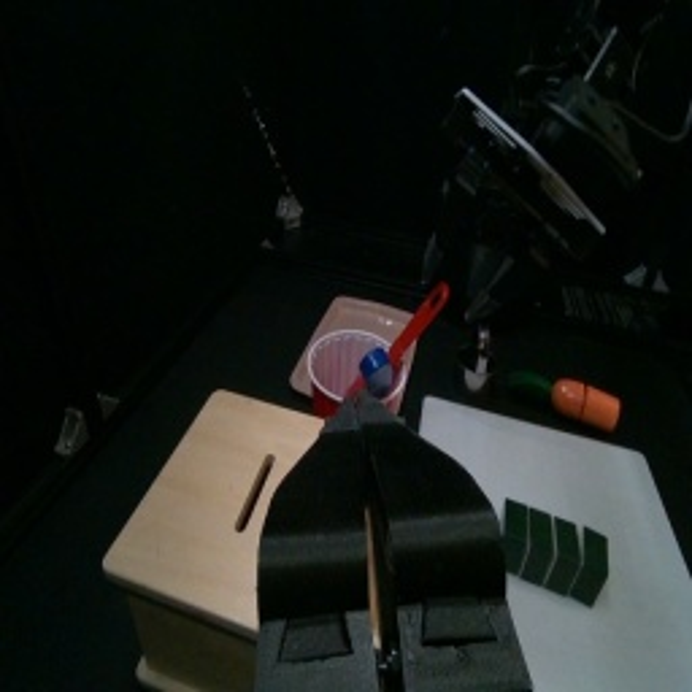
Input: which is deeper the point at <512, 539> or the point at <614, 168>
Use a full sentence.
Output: Out of the point at <512, 539> and the point at <614, 168>, the one further from the camera is the point at <512, 539>.
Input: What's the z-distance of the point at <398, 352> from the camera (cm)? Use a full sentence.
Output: From where the picture was taken, the point at <398, 352> is about 40.5 centimeters away.
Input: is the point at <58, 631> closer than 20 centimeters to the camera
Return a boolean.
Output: false
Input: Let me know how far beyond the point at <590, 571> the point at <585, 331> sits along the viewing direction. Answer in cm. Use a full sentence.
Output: Depth-wise, the point at <585, 331> exceeds the point at <590, 571> by 31.2 centimeters.
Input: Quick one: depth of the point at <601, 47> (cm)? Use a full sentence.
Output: Seen from the camera, the point at <601, 47> lies at a depth of 28.1 centimeters.
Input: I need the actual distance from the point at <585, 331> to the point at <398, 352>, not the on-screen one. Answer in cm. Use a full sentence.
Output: The distance separating the point at <585, 331> and the point at <398, 352> is roughly 41.1 centimeters.
